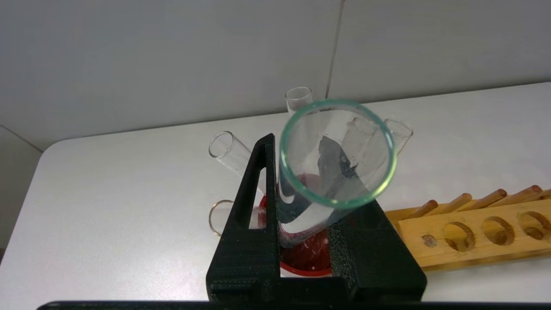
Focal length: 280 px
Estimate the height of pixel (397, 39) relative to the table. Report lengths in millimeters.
It's 95 mm up.
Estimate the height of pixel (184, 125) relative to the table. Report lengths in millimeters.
It's 0 mm up.
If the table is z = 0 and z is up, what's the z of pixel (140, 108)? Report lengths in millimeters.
Its height is 39 mm.
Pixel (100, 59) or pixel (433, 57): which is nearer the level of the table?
Pixel (433, 57) is lower.
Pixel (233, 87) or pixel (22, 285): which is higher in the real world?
Pixel (233, 87) is higher.
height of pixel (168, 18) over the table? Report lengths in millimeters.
It's 152 mm up.
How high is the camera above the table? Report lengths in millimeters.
The camera is at 305 mm.
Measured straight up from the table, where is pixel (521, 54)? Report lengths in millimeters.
It's 49 mm up.
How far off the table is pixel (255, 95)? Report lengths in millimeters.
Its height is 34 mm.
